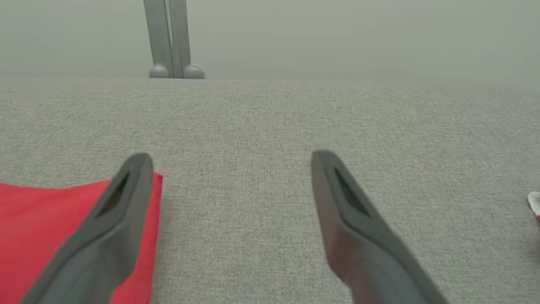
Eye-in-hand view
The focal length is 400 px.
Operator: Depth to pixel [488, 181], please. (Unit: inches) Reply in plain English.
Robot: In this image, the depth of pixel [488, 181] is roughly 13.1 inches.
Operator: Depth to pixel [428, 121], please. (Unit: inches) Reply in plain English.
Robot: In this image, the depth of pixel [428, 121] is roughly 15.7 inches.
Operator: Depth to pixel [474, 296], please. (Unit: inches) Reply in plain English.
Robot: In this image, the depth of pixel [474, 296] is roughly 9.9 inches.
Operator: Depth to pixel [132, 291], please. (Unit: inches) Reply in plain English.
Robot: In this image, the depth of pixel [132, 291] is roughly 8.6 inches.
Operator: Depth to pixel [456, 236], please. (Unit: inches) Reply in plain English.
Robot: In this image, the depth of pixel [456, 236] is roughly 11.3 inches.
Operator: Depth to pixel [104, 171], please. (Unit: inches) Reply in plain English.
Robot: In this image, the depth of pixel [104, 171] is roughly 12.0 inches.
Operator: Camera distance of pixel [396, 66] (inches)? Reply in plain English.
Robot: Seen from the camera, pixel [396, 66] lies at a depth of 29.5 inches.
